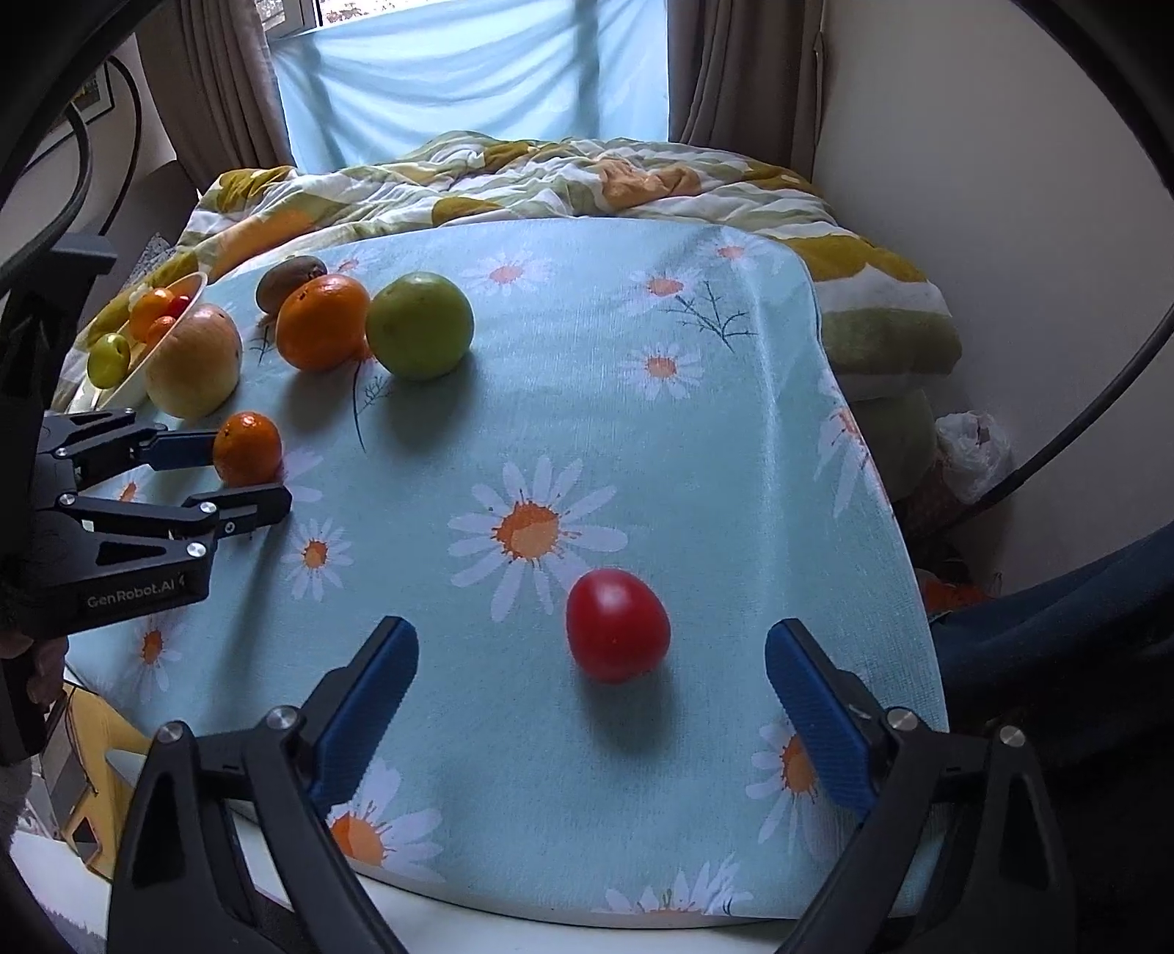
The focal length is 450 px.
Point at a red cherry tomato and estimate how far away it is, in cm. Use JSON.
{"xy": [617, 624], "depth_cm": 12.1}
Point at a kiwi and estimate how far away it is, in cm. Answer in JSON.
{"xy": [287, 276], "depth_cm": 23.3}
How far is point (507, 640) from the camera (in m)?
0.142
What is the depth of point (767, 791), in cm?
11.0
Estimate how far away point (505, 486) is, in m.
0.173
